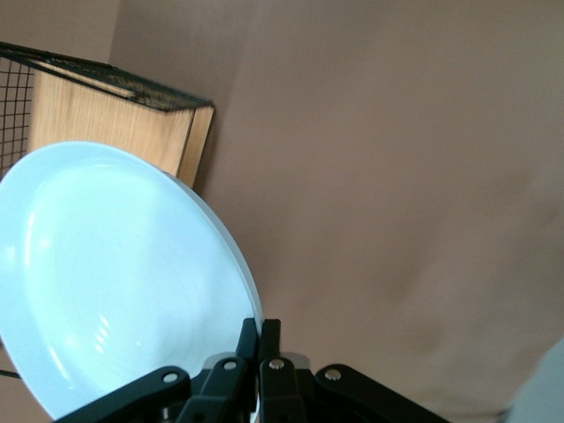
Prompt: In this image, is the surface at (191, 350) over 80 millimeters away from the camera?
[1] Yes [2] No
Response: 1

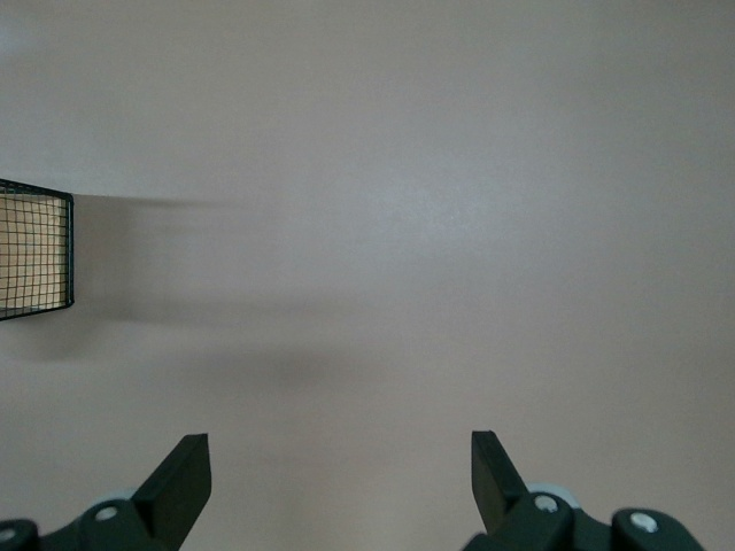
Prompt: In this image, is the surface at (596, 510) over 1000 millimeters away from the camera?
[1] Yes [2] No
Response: 2

